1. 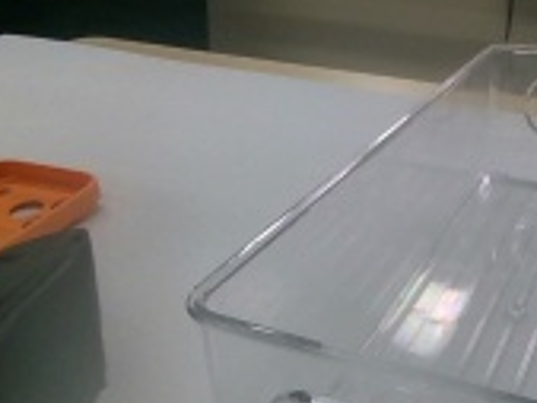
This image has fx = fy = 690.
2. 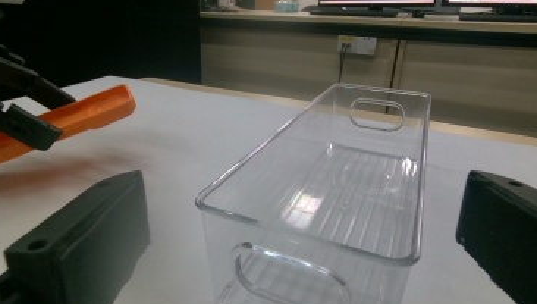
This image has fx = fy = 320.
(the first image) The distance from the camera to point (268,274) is 0.18m.
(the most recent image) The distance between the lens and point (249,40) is 1.68m.
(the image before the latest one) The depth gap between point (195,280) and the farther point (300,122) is 0.16m.
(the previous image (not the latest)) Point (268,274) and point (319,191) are 0.03m apart.
